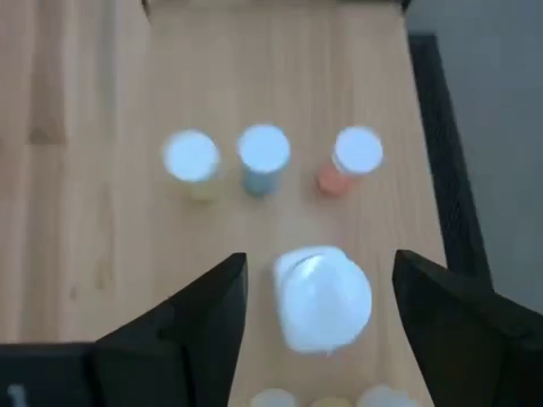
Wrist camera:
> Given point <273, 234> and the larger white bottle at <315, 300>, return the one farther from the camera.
Point <273, 234>, by depth.
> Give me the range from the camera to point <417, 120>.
I'd estimate 270 millimeters.
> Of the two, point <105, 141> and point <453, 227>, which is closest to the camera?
It looks like point <105, 141> is nearer.
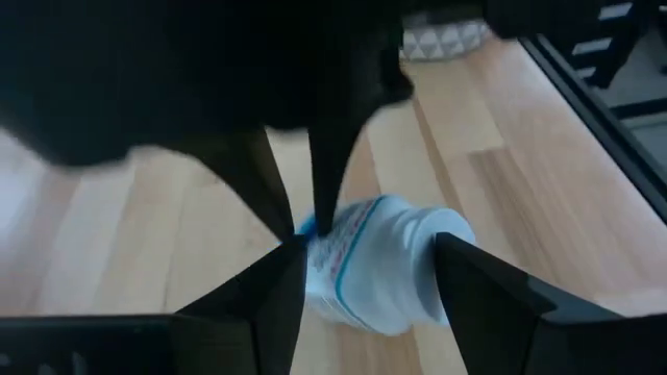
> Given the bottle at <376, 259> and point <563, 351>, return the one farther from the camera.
The bottle at <376, 259>, by depth.
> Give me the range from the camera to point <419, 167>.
I'd estimate 219 millimeters.
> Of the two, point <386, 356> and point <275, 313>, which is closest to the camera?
It looks like point <275, 313> is nearer.
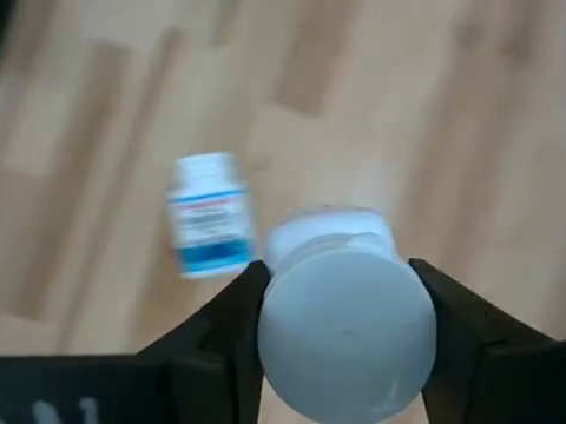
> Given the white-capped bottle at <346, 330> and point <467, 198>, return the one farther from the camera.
Point <467, 198>, by depth.
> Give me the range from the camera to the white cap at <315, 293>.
I'd estimate 81 millimeters.
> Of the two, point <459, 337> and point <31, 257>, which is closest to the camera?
It looks like point <459, 337> is nearer.
